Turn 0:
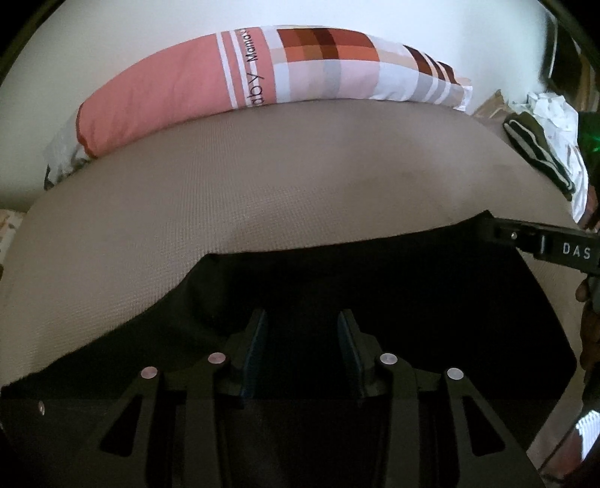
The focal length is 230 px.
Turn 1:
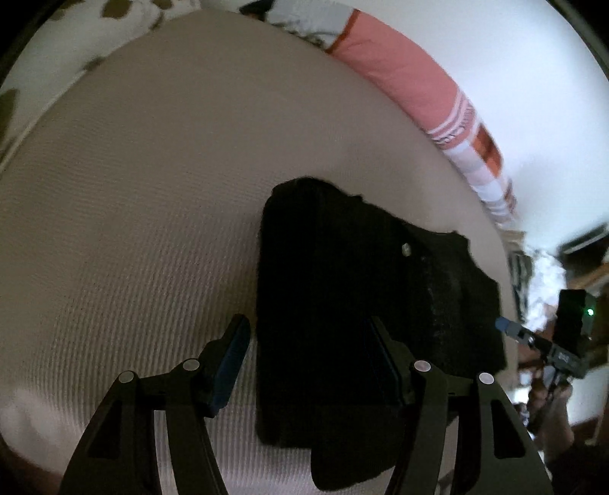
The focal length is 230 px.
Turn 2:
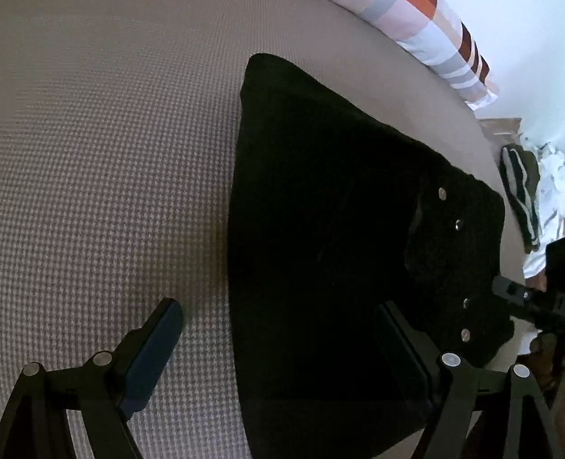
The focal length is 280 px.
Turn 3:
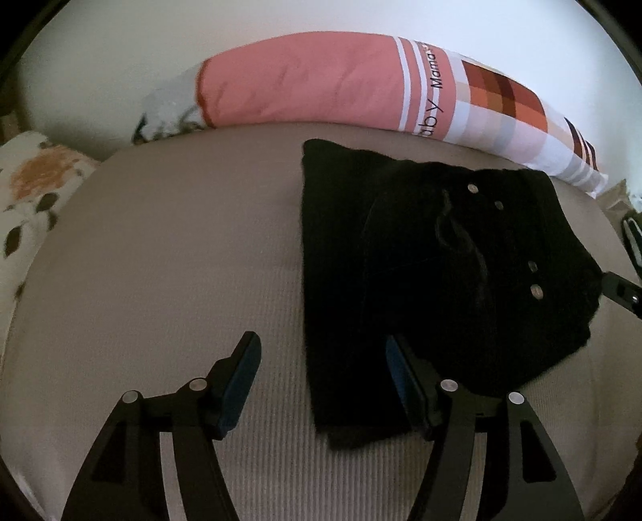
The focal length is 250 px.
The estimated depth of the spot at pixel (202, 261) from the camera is 15.2 centimeters.
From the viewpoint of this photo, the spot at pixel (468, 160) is 27.8 centimeters away.
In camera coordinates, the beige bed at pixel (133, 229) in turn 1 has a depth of 10.3 centimeters.
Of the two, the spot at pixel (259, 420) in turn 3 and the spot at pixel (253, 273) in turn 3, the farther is the spot at pixel (253, 273) in turn 3.
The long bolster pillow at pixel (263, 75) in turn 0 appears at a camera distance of 27.2 centimeters.
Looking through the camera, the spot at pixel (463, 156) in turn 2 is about 37.3 centimeters away.
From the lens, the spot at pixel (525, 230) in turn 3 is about 13.7 centimeters away.
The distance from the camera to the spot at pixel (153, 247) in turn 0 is 16.3 centimeters.
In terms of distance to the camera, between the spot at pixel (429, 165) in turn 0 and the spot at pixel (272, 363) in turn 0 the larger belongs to the spot at pixel (429, 165) in turn 0.
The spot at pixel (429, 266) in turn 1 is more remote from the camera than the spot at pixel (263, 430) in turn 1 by 8.0 centimeters.
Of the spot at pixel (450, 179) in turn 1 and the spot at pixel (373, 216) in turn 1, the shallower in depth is the spot at pixel (373, 216) in turn 1.
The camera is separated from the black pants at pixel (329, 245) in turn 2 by 14.0 centimeters.
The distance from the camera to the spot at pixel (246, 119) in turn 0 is 29.7 centimeters.
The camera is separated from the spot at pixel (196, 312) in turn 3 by 12.8 centimeters.
